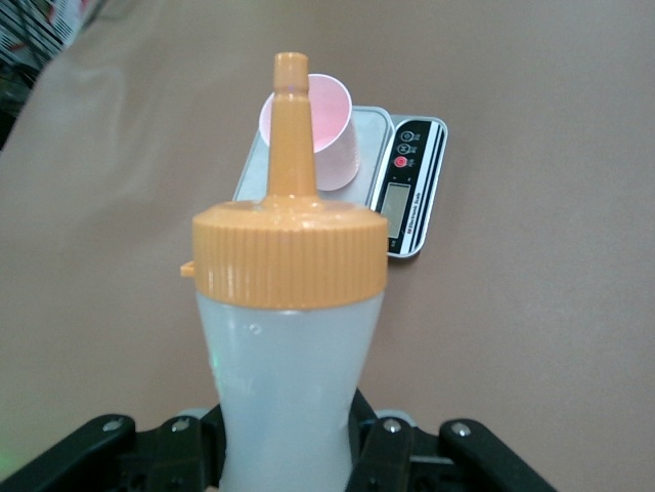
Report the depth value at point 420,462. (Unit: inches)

Close to 4.0 inches.

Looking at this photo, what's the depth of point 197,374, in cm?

40.0 centimetres from the camera.

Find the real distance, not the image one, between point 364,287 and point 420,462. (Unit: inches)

I'd say 1.9 inches.

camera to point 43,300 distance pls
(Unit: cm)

It's 49.7 centimetres away.

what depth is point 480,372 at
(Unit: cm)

That's 32.4 centimetres.

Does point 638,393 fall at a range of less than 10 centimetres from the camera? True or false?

false

